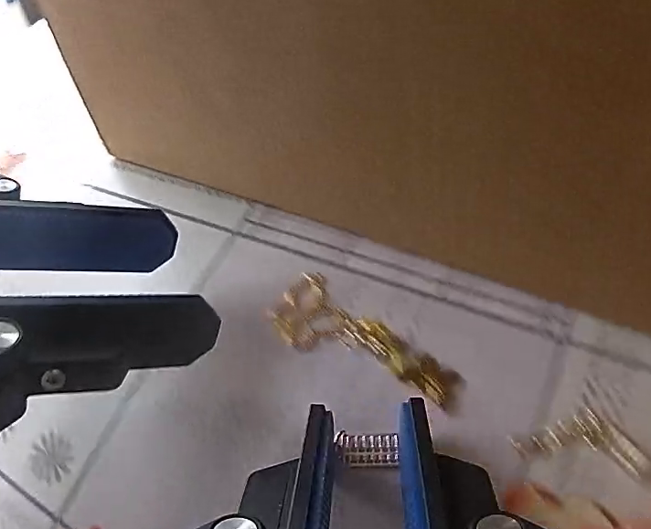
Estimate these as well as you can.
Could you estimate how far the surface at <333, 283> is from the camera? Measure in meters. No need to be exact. Close to 0.13 meters.
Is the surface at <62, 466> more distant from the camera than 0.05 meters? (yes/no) yes
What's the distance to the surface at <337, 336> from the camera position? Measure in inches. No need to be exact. I'd estimate 5 inches.
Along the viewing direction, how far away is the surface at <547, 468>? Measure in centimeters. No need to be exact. 9 centimeters or so.
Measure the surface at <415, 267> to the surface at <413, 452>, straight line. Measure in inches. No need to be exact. It's about 2 inches.
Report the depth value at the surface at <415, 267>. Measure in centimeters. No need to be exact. About 13 centimeters from the camera.
